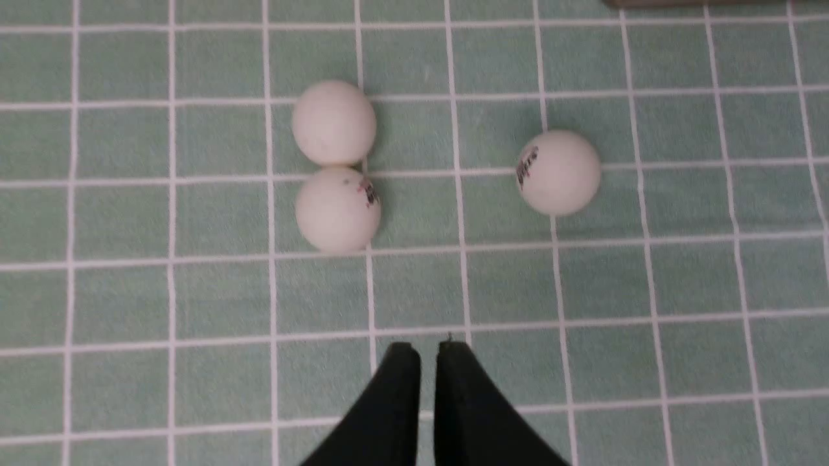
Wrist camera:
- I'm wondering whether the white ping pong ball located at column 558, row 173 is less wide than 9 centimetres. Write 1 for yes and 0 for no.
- 1
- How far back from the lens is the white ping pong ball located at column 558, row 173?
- The depth is 26.7 centimetres.
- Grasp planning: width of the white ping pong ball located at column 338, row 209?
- I'd put it at 3.9 centimetres.
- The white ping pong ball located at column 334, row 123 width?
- Somewhere near 3.9 centimetres.
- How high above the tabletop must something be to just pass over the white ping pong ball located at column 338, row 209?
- It reaches 3.6 centimetres.
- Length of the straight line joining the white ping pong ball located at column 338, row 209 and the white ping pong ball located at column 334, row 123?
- About 4.1 centimetres, straight-line.
